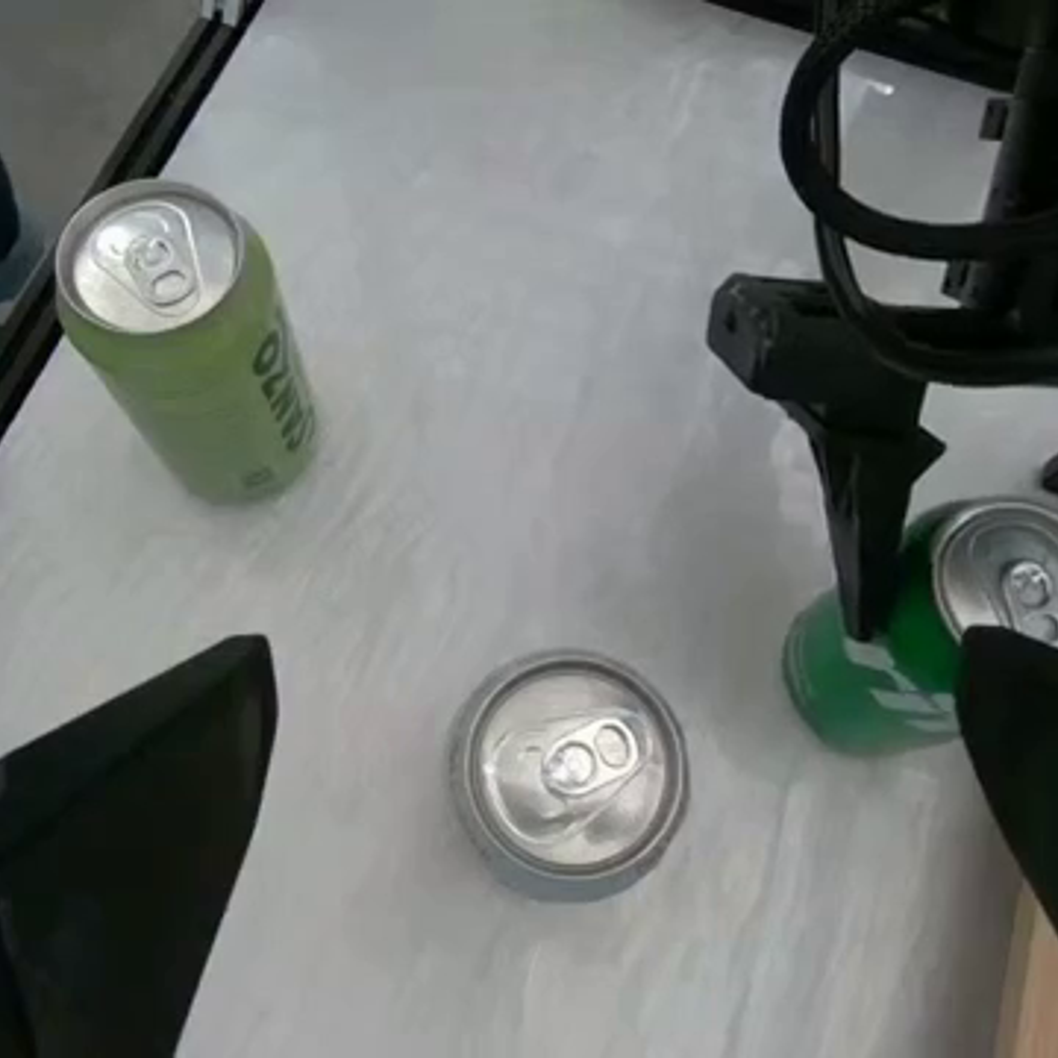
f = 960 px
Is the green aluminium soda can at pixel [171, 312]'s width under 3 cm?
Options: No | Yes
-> No
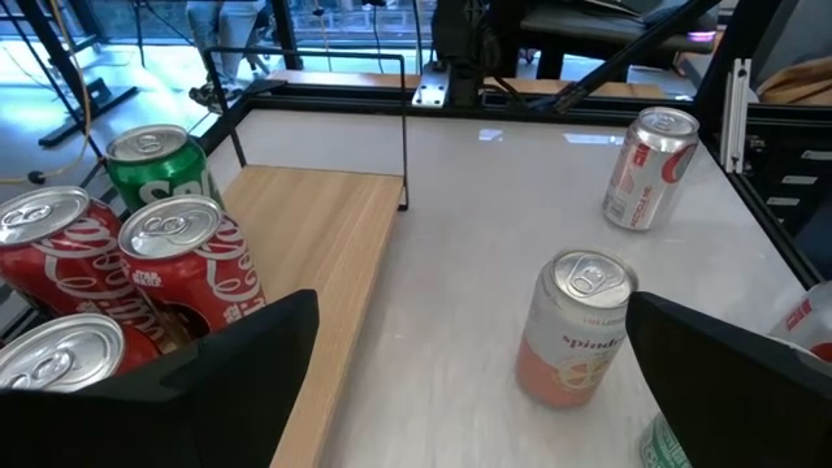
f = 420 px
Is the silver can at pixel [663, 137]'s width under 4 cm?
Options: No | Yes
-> No
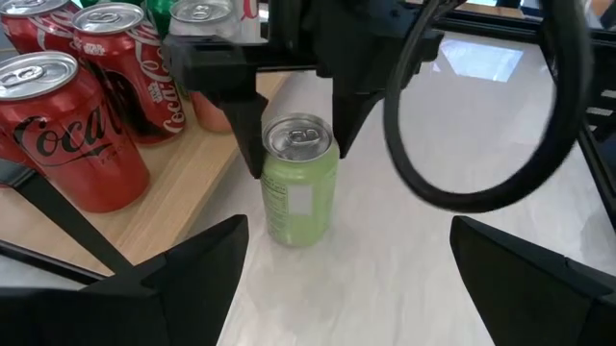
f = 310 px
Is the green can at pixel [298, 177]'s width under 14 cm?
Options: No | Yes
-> Yes
